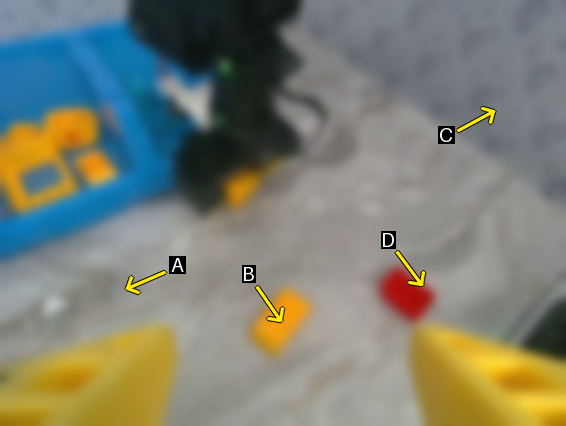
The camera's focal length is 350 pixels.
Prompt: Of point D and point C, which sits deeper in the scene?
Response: point C

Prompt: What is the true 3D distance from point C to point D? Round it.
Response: 38 centimetres

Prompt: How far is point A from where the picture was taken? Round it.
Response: 35 centimetres

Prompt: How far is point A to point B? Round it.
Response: 16 centimetres

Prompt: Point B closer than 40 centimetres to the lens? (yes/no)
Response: yes

